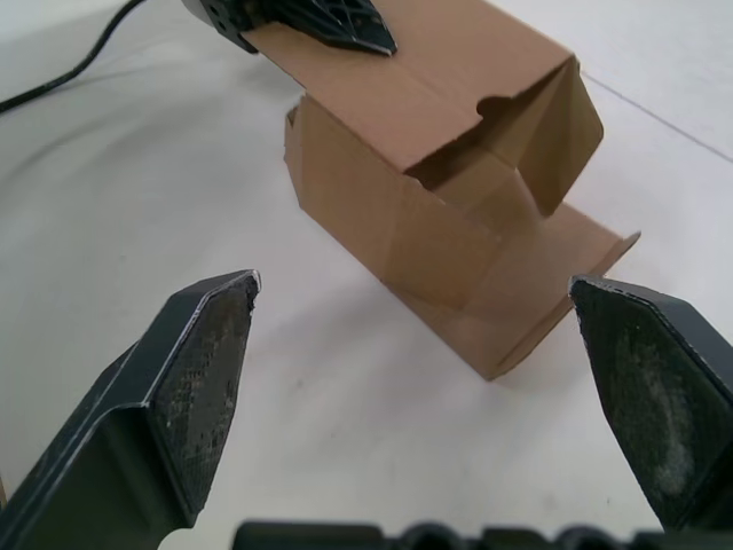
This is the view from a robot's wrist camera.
Q: How far is the surface at 357,274 from me, looking through this camera? Reply in plain English.
A: Estimated at 218 millimeters.
Q: closest to cam between the surface at 324,343 and the surface at 695,328? Reply in plain English.
A: The surface at 695,328, it seems.
Q: Estimate, in the real 3D scene, the distance from the surface at 654,465 to the surface at 357,274. Reply in plain English.
A: ~158 millimeters
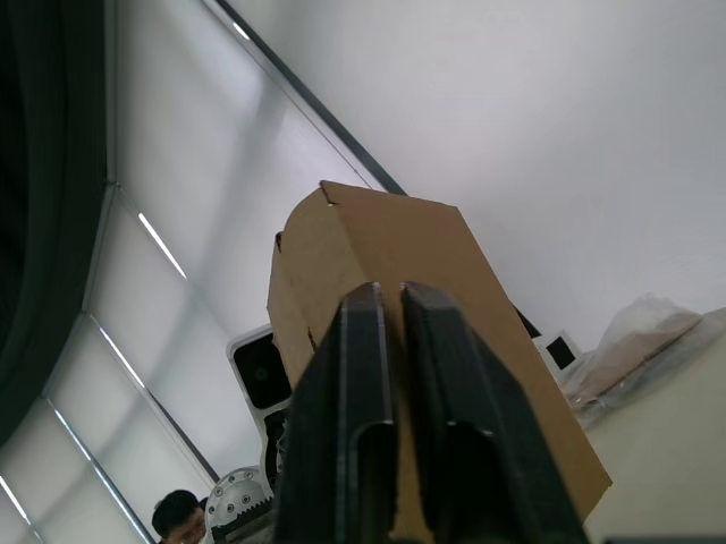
Q: How far is the surface at 430,517 from me, looking through this camera? Reply in plain English.
A: Estimated at 70 millimeters.
Q: closest to cam between the surface at 315,247 and the surface at 319,112? Reply in plain English.
A: The surface at 315,247, it seems.
Q: Estimate, in the real 3D scene, the distance from the surface at 355,232 to the surface at 677,315. Reply in plain English.
A: ~579 millimeters
